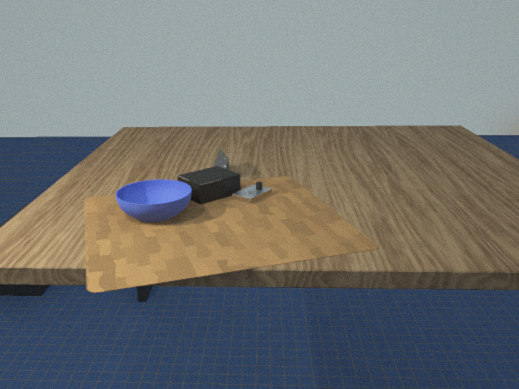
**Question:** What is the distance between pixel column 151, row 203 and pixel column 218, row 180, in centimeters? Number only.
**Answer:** 12.8

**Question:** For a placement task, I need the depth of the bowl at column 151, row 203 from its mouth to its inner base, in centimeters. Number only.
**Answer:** 3.8

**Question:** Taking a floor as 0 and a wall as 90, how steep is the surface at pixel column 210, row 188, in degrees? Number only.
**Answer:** 89

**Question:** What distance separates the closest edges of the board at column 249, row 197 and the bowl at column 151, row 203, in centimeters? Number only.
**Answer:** 9.0

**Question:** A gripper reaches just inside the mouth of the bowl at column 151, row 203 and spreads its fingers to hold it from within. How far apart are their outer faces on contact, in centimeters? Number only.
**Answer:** 12.5

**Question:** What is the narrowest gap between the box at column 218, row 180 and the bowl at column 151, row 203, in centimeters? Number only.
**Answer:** 2.1

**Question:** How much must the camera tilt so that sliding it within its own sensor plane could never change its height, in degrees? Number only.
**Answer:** 70

